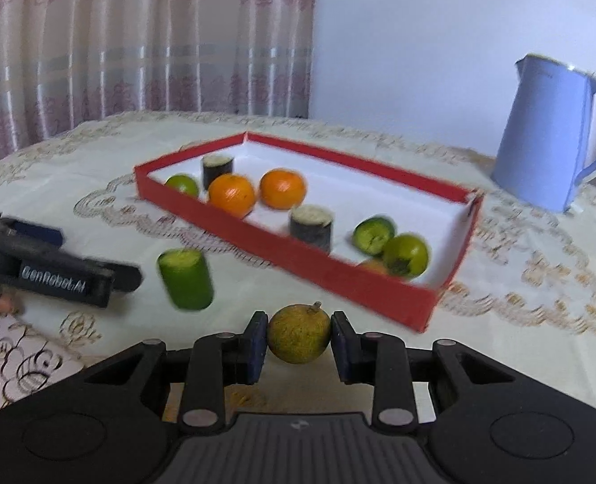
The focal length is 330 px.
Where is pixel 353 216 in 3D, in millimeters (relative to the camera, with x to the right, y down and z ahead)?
(54, -25, 320)

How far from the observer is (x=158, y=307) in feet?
0.664

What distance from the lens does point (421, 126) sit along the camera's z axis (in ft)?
3.537

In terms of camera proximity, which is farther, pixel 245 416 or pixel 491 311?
pixel 491 311

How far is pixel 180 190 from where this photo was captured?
293 mm

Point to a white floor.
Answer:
[272, 222]

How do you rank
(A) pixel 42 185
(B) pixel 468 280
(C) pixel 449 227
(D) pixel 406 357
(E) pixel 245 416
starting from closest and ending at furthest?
1. (E) pixel 245 416
2. (D) pixel 406 357
3. (B) pixel 468 280
4. (C) pixel 449 227
5. (A) pixel 42 185

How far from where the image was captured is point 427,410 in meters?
0.142

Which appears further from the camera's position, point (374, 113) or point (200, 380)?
point (374, 113)

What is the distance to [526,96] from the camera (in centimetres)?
37.9

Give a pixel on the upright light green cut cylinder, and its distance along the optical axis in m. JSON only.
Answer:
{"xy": [186, 279], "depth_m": 0.189}

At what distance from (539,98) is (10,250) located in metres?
0.580

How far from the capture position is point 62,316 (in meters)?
0.180

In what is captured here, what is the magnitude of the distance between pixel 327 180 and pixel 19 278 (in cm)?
33.2

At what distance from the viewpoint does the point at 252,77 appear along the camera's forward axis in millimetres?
1167

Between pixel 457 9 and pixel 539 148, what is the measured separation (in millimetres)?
770

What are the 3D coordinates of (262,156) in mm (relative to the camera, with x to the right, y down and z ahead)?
(-47, -115, 439)

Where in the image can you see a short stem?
(317, 305)

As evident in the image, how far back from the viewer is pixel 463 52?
86.4 centimetres

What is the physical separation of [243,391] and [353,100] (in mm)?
1245
